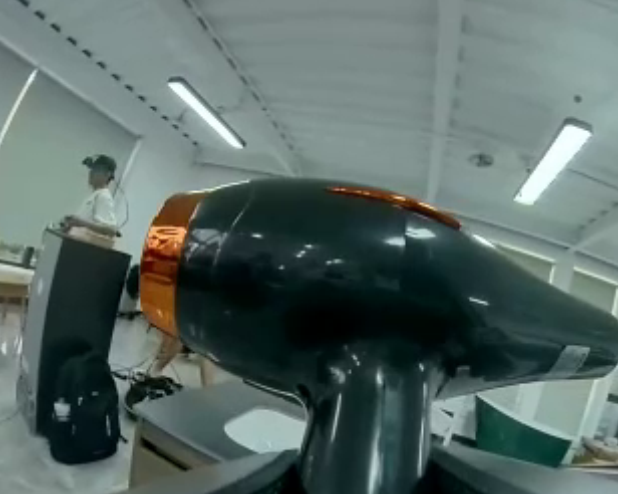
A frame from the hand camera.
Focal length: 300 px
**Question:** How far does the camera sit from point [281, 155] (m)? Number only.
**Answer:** 3.89

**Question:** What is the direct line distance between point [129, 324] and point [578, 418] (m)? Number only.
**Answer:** 6.16

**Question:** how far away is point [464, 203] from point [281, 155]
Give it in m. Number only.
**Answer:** 2.36

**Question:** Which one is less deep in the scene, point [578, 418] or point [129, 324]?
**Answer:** point [578, 418]

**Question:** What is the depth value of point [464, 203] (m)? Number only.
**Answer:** 3.52

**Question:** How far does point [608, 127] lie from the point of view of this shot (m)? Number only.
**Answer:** 1.51

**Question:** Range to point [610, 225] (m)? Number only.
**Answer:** 2.19

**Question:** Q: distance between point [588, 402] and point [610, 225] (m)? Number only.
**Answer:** 2.31

